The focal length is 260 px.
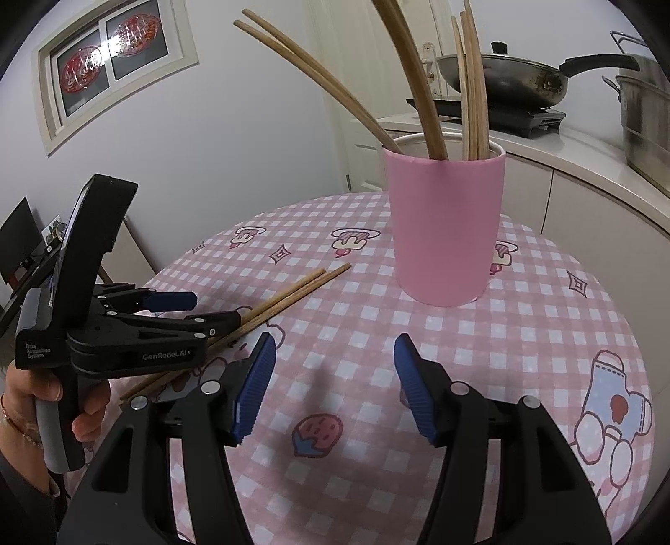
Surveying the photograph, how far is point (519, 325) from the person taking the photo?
0.148 metres

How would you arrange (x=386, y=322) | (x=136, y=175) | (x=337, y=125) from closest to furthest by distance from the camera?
(x=386, y=322) < (x=136, y=175) < (x=337, y=125)

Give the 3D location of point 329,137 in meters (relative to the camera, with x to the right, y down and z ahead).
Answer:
(-0.029, -0.886, 1.535)

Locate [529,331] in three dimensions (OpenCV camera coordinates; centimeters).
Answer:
(13.8, 4.1, 14.1)

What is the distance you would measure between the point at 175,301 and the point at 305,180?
60.88 inches

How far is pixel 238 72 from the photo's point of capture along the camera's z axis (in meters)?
1.053

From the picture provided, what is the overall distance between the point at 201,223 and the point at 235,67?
958mm

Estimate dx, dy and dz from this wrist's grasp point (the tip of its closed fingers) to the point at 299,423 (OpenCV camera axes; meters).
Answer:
(-0.022, 0.052, 0.005)

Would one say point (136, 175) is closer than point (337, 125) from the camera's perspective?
Yes

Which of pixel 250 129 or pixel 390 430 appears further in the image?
pixel 250 129

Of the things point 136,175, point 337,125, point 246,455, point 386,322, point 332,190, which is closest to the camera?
point 246,455

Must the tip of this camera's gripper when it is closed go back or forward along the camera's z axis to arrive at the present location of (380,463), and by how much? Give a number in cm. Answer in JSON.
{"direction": "back", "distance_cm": 2.2}

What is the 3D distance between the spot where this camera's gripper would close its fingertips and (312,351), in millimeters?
51

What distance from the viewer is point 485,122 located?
0.435ft

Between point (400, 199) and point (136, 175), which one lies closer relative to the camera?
point (400, 199)

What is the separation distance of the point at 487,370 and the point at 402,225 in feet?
0.354

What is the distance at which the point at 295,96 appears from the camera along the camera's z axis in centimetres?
128.4

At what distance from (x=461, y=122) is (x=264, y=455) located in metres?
0.562

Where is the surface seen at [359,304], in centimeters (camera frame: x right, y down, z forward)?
(2.0, 2.4, 19.9)

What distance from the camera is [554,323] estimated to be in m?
0.137

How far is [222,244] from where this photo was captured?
0.331 m

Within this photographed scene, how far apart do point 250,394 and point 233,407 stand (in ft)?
0.036

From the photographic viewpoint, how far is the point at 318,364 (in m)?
0.165

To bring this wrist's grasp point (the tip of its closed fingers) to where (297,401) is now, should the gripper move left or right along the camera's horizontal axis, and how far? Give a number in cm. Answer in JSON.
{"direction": "left", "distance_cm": 2.4}

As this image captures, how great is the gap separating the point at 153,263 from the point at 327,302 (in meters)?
1.579

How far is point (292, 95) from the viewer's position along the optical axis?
1.276 m

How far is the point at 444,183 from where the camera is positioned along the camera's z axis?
0.119 meters
